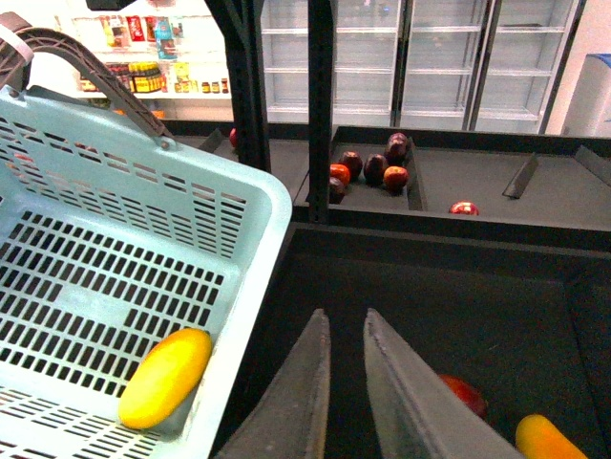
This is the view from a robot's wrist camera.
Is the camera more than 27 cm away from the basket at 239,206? yes
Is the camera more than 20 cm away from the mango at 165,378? yes
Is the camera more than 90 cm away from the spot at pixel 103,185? no
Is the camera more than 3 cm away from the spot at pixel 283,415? yes
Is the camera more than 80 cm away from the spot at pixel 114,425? no
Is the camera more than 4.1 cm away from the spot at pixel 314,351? yes
